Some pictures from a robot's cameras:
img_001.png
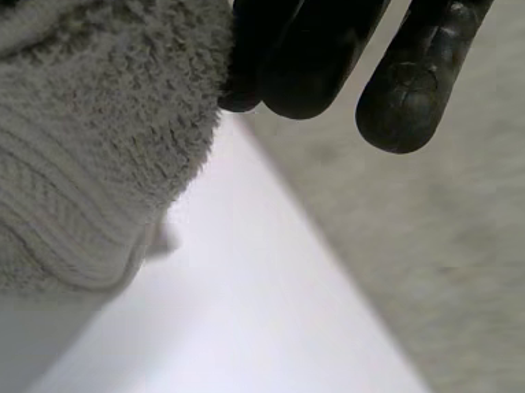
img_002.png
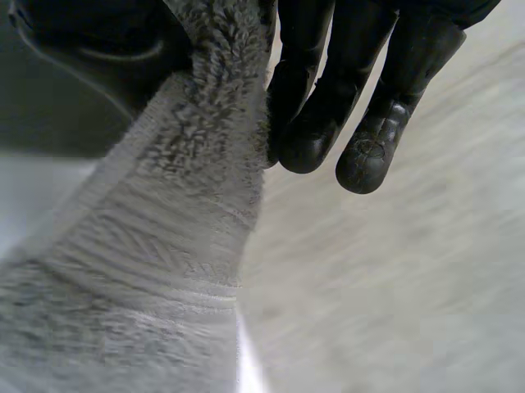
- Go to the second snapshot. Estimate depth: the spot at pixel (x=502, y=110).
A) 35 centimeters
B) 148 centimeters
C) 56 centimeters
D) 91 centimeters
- C) 56 centimeters
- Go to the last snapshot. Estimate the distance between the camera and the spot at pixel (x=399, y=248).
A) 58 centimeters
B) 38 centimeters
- A) 58 centimeters
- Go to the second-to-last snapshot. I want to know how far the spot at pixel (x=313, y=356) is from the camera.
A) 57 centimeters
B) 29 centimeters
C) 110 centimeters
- A) 57 centimeters
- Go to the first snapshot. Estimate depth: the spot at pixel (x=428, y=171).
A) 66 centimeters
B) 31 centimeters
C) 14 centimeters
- A) 66 centimeters
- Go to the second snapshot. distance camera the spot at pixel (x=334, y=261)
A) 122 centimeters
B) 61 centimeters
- B) 61 centimeters
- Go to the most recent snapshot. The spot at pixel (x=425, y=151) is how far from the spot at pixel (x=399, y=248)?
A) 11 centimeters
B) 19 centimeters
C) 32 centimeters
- B) 19 centimeters
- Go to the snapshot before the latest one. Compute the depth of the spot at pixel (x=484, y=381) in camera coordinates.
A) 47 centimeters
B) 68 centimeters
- B) 68 centimeters
